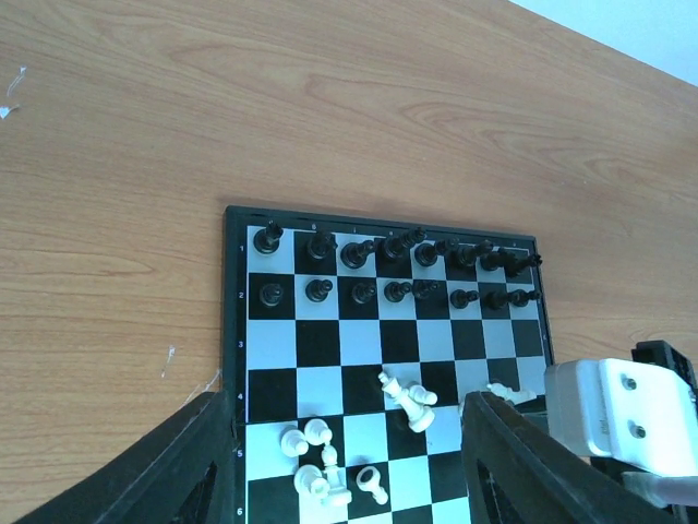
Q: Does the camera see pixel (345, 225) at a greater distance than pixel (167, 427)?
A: Yes
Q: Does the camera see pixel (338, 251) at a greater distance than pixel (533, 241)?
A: No
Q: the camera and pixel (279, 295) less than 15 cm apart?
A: No
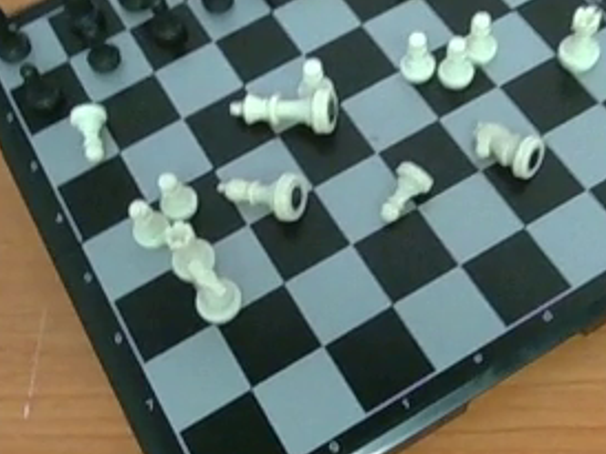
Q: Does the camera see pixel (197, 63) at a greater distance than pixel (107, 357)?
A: Yes
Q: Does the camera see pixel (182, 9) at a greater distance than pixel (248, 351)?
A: Yes
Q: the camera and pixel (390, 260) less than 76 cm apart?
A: Yes
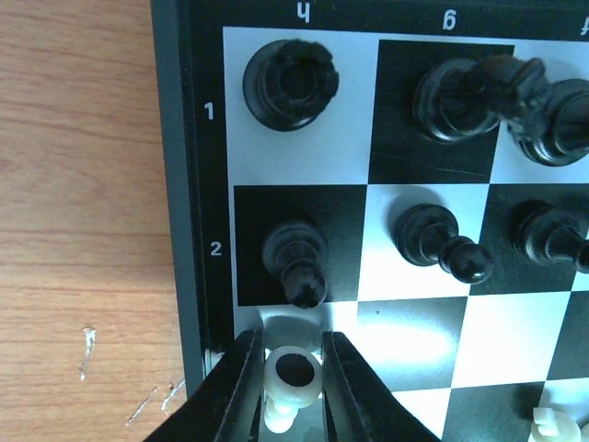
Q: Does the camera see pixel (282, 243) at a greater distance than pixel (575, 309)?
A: No
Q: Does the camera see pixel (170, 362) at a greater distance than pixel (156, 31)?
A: Yes
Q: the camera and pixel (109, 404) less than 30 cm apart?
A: Yes
